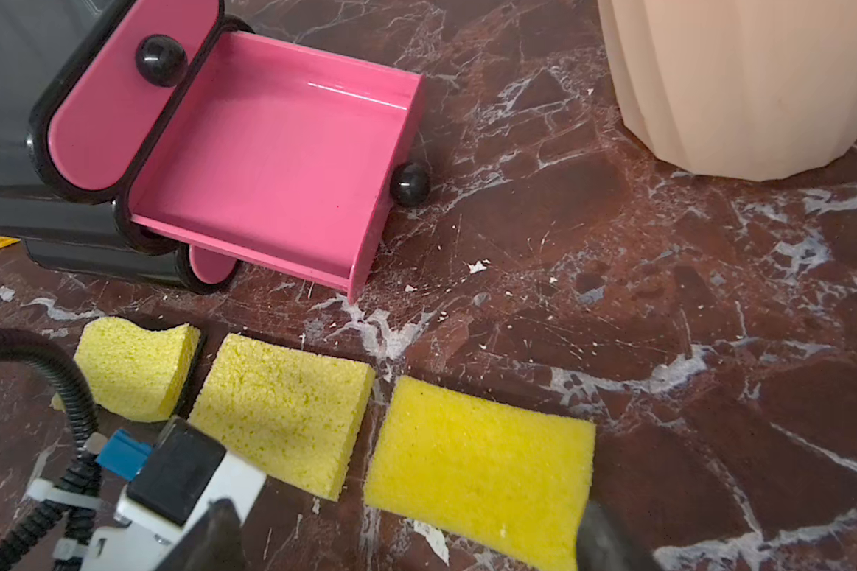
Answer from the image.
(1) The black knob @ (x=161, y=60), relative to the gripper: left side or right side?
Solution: Left
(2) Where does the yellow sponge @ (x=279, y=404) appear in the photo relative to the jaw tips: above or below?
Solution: Above
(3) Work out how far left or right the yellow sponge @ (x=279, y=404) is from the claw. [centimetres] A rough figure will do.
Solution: 8cm to the left
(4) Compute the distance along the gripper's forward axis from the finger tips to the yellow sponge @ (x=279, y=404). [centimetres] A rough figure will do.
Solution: 18cm
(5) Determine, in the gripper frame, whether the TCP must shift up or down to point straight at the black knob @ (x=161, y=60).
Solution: Up
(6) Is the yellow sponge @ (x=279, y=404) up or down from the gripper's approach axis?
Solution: Down
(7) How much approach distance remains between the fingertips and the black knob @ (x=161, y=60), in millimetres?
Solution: 261mm
